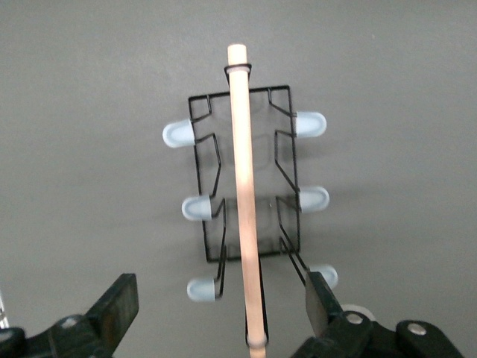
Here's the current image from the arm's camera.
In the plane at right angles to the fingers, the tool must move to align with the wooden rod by 1cm right and 15cm up.
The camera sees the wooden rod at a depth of 19cm.
